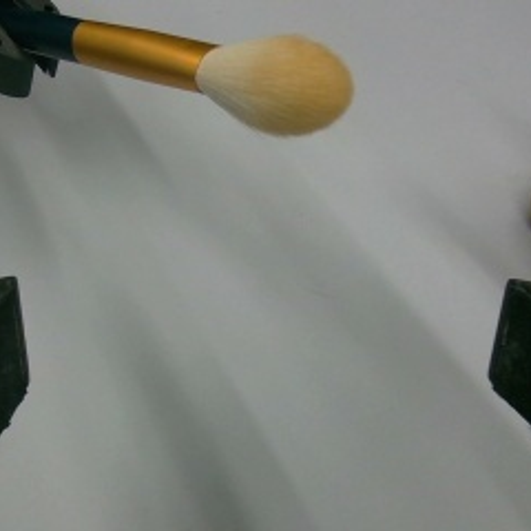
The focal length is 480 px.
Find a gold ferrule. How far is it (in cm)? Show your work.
Location: (149, 56)
Edge pixels: (135, 79), (145, 31)
Size in the image = √((145 - 135)² + (79 - 31)²) = 49 px
Real size ≈ 1.3 cm
Depth = focal length × real size / size in the image = 480 × 1.3 / 49 = 12.7 cm
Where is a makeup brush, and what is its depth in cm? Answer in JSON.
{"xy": [277, 80], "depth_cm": 10.9}
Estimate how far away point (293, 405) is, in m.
0.163
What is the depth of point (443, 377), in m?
0.169
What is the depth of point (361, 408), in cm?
16.3
